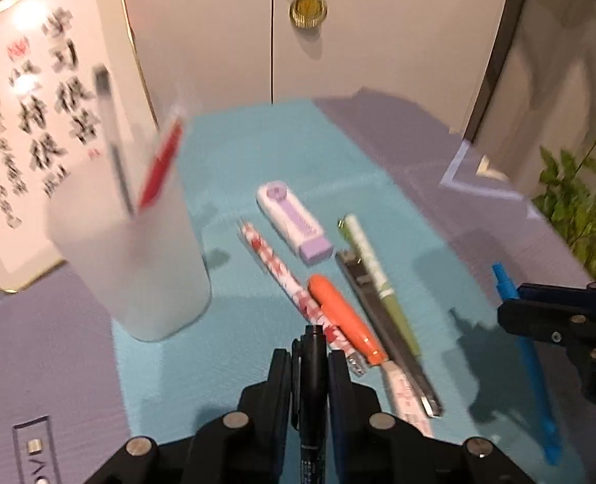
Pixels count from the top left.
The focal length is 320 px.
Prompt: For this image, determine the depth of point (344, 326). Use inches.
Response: 7.0

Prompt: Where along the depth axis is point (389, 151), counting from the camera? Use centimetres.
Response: 32.0

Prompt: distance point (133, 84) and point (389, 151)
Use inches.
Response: 10.1

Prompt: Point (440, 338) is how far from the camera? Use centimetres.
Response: 18.1

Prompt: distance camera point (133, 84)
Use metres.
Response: 0.210

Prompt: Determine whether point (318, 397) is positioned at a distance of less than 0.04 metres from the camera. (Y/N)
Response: N

